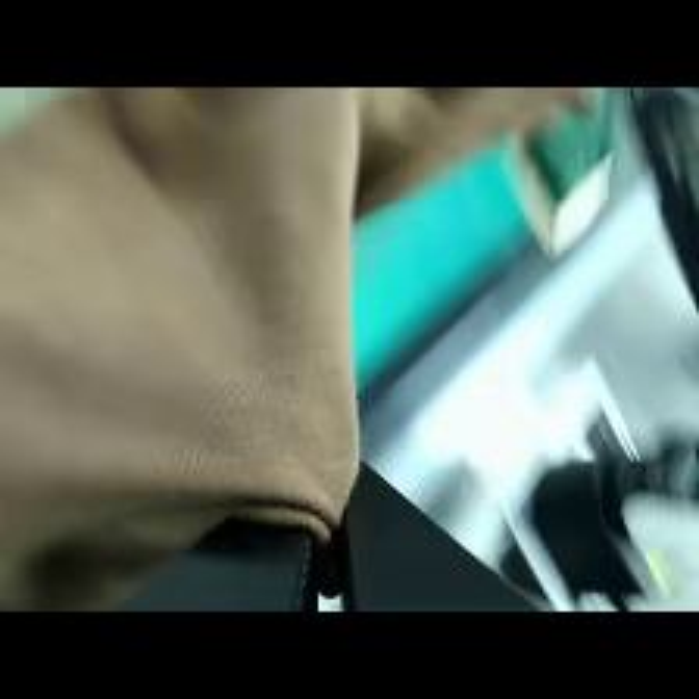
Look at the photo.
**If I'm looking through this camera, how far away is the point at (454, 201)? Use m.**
0.774 m

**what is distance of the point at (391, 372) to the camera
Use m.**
0.673 m

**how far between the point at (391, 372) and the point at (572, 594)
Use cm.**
26.8 cm

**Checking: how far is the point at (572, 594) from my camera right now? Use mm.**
696 mm

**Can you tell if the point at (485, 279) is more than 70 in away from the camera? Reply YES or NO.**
NO

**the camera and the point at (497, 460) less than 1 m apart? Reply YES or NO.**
YES

